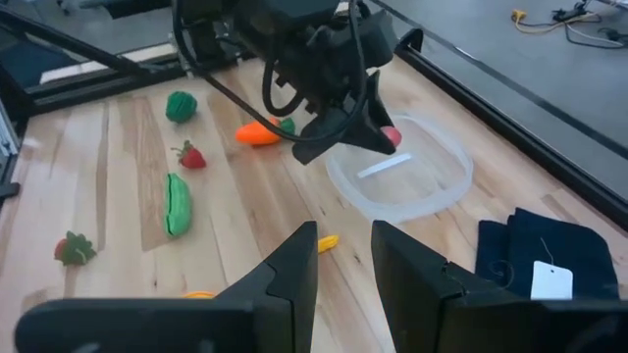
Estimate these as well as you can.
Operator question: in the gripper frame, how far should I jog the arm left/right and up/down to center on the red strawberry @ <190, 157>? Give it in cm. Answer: 19.5 cm left, 8.0 cm down
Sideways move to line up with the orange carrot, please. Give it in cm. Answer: 10.5 cm left
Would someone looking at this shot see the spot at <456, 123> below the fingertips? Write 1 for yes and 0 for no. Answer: 0
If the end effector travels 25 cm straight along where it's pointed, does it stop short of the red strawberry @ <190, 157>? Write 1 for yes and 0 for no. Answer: 1
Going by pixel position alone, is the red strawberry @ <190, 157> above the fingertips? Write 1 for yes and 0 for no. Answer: 1
